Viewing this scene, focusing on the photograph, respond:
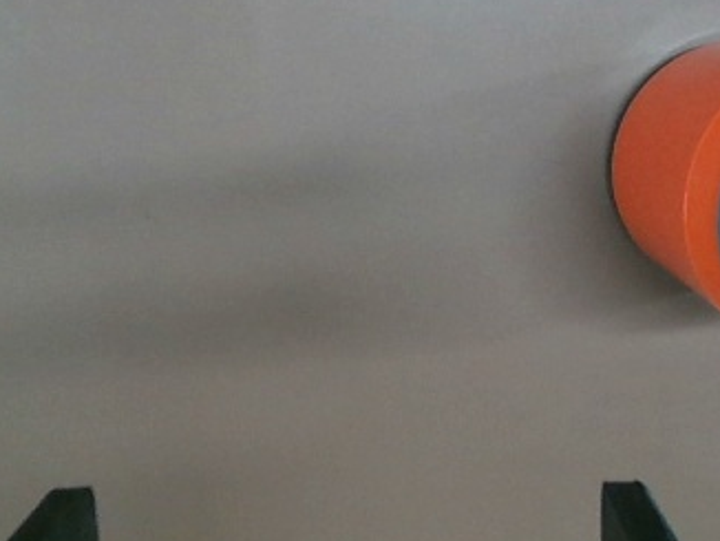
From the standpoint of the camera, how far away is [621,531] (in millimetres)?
138

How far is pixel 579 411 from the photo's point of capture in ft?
2.21

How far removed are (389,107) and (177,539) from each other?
0.39 metres

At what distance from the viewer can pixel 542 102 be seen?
0.61 metres

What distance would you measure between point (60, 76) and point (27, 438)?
28.6 centimetres

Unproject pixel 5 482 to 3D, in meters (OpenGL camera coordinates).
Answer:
(-0.280, -0.167, -0.712)

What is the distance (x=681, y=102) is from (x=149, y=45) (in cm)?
37.1

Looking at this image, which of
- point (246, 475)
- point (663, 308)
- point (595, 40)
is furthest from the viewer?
point (246, 475)

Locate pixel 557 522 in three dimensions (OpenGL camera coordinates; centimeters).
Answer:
(16.0, -20.1, -70.0)

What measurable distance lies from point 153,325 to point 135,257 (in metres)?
0.06

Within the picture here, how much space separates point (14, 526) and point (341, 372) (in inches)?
11.63

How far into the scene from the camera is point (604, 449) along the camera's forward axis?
26.84 inches

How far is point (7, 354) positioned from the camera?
0.68 m

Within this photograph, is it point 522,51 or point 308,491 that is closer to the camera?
point 522,51

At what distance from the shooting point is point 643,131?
550 mm

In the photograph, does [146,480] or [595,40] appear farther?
[146,480]

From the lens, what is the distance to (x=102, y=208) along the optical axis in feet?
2.13

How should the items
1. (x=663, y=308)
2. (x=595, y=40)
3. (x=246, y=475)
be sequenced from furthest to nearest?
(x=246, y=475) → (x=663, y=308) → (x=595, y=40)

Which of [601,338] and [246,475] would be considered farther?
[246,475]

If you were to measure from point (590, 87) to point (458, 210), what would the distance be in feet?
0.44

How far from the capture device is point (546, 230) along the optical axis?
2.089 feet

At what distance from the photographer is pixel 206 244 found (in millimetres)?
652

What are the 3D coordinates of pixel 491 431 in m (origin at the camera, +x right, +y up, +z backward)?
(0.104, -0.125, -0.682)
